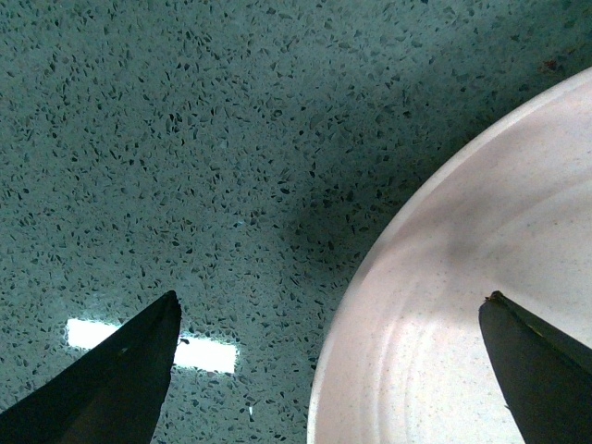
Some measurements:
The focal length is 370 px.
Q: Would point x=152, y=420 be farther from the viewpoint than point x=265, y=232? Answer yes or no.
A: No.
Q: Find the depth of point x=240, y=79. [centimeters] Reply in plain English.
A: Point x=240, y=79 sits about 12.7 centimetres away.
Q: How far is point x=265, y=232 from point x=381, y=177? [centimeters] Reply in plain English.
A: My estimate is 4.4 centimetres.
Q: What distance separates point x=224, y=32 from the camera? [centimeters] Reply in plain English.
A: Roughly 12.7 centimetres from the viewpoint.
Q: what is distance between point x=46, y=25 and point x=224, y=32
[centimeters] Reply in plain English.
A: Around 7.1 centimetres, point to point.
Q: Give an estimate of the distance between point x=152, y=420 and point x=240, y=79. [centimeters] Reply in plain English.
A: Approximately 10.6 centimetres.
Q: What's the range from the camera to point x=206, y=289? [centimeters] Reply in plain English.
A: The camera is 13.8 centimetres from point x=206, y=289.
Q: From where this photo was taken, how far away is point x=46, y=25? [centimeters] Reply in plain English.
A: Roughly 13.8 centimetres.
